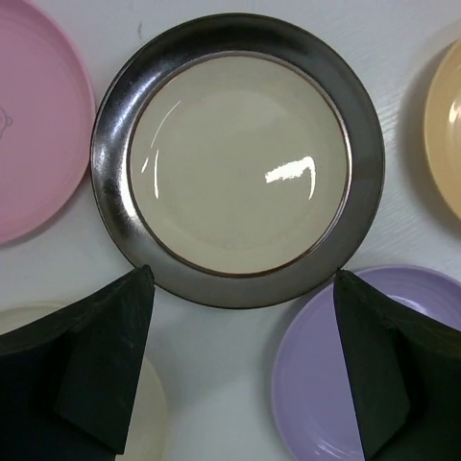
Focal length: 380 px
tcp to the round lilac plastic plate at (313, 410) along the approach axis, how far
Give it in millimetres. About 5 mm along the axis.
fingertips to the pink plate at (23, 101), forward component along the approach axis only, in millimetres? That'd be 194 mm.
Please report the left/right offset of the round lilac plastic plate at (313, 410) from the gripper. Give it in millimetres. Roughly 49 mm to the right for the round lilac plastic plate at (313, 410).
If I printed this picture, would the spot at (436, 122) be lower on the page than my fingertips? No.
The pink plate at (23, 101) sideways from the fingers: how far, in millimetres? 185 mm to the left, approximately.
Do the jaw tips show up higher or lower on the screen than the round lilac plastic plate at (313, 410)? The jaw tips are higher in the camera image.
